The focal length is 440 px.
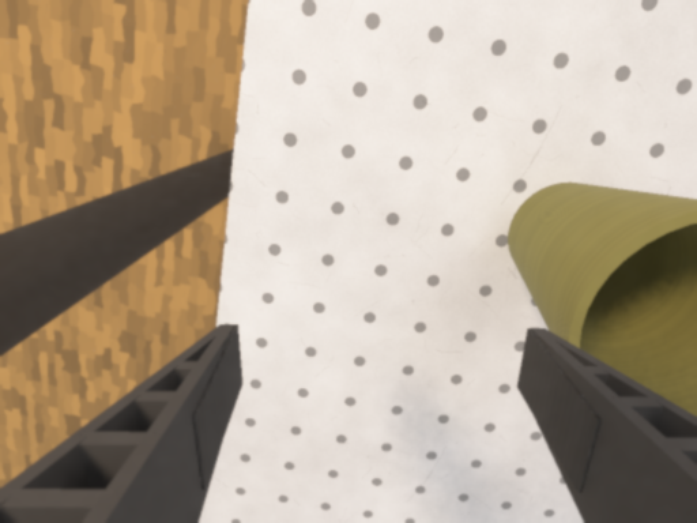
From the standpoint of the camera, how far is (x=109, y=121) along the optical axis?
111.6 cm

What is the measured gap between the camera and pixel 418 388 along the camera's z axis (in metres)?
0.231

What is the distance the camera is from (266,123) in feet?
0.620

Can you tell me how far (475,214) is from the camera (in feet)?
0.652

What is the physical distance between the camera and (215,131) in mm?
1113

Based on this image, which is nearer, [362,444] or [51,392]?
[362,444]

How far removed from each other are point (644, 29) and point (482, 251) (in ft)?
0.345

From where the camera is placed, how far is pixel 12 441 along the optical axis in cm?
148.6

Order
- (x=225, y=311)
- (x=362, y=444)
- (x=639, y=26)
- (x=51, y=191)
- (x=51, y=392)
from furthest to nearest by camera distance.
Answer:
(x=51, y=392), (x=51, y=191), (x=362, y=444), (x=225, y=311), (x=639, y=26)

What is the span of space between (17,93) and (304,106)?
126.8 centimetres

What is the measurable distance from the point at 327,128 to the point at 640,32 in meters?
0.127

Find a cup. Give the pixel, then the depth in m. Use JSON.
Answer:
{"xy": [635, 298], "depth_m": 0.174}

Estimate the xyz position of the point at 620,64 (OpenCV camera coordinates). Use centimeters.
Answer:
(10.7, -7.8, 17.6)

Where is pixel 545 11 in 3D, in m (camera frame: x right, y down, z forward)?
(0.076, -0.096, 0.171)

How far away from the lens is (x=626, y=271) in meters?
0.183

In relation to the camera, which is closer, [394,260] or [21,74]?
[394,260]

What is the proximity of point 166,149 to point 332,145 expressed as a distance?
1.074m

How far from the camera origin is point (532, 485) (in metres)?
0.250
